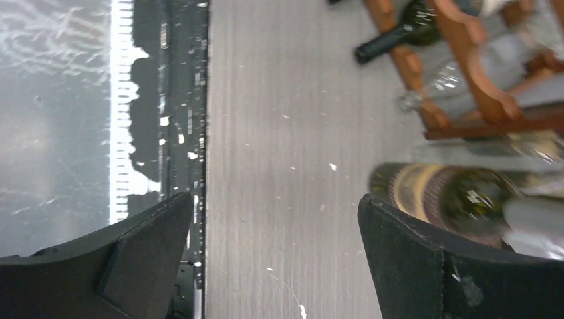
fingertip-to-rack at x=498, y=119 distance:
12.6 inches.
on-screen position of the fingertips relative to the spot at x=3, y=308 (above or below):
Above.
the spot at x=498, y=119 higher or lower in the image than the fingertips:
Higher.
